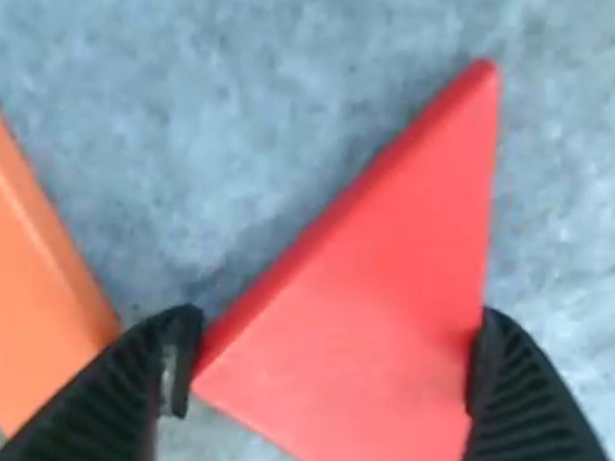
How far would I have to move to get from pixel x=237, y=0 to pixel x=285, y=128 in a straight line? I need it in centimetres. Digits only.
2.0
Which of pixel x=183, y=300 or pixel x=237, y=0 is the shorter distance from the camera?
pixel x=237, y=0
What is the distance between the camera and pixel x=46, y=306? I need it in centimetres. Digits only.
10.9
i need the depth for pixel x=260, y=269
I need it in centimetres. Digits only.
11.4
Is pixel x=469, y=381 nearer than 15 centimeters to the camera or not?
Yes
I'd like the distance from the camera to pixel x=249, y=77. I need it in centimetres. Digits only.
10.0
